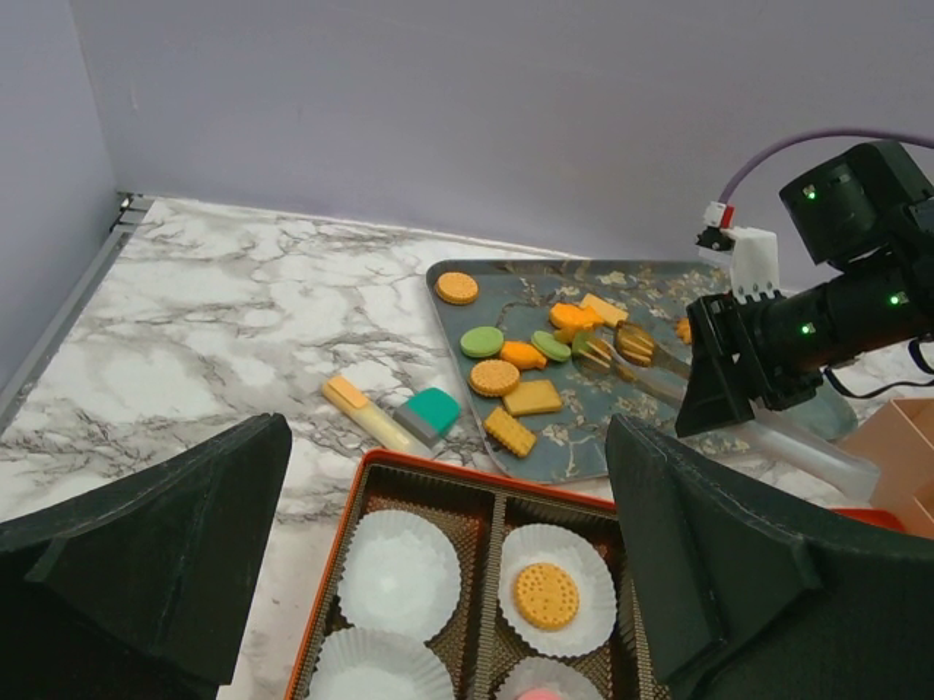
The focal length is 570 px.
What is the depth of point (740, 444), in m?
0.584
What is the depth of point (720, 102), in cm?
64.9
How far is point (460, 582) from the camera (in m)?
0.410
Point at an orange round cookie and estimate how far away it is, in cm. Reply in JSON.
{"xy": [547, 595], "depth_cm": 41.2}
